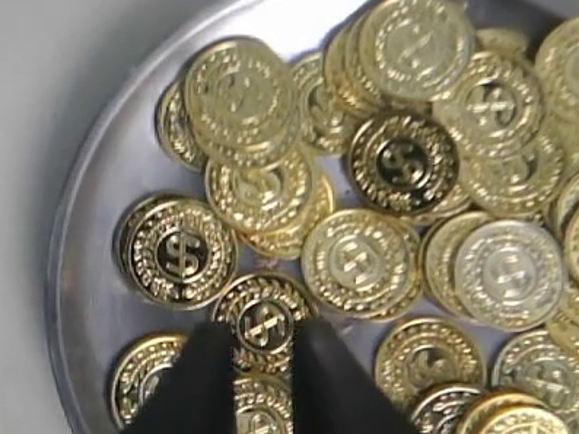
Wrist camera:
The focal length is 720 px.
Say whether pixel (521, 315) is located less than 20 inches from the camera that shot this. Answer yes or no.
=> yes
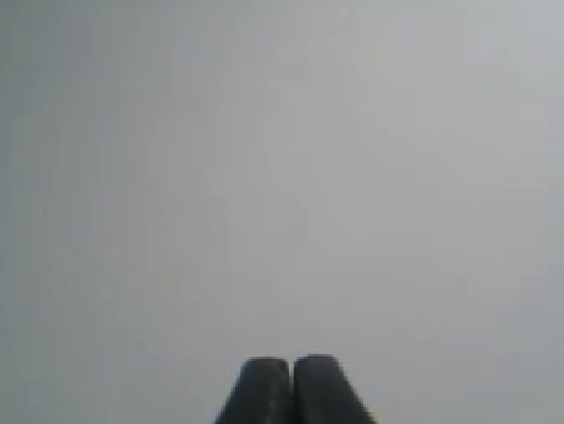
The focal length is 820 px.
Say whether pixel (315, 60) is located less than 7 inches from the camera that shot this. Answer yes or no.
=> no
